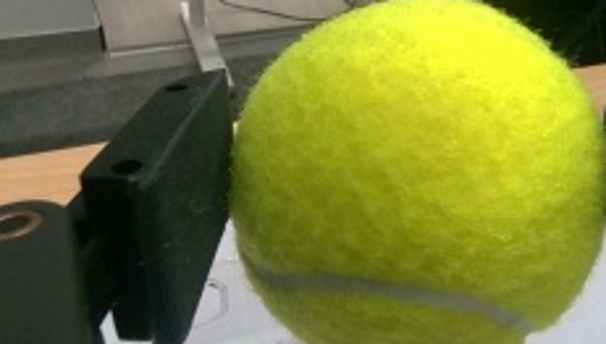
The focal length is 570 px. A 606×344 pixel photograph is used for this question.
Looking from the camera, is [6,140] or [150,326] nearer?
[150,326]

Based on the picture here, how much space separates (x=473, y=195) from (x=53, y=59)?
1.902 metres

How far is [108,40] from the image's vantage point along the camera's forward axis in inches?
74.00

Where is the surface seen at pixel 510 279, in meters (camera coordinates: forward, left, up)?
(0.070, -0.026, -0.014)

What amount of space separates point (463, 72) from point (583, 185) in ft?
0.074

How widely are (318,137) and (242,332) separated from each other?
0.251 meters

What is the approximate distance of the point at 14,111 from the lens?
1588 mm

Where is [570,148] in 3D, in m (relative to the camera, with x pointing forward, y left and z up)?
(0.072, -0.036, 0.003)

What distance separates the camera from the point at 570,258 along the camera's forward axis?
0.239ft

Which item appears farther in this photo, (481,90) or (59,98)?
(59,98)

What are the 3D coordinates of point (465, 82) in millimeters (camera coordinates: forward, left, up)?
(70, -21, 11)

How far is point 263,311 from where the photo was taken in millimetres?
315

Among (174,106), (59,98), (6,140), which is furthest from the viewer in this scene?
(59,98)

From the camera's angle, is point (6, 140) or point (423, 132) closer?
point (423, 132)

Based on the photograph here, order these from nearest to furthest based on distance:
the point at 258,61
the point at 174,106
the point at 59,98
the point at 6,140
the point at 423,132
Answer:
the point at 423,132
the point at 174,106
the point at 6,140
the point at 59,98
the point at 258,61

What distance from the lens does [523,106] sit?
0.070 meters

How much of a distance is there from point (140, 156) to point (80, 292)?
2.1 cm

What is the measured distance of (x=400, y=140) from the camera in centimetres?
6.8

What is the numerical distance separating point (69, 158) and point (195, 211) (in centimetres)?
37.7

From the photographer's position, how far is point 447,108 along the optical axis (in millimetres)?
68

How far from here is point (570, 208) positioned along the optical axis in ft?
0.232

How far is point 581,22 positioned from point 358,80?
1.751 metres

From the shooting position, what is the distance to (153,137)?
3.37 inches
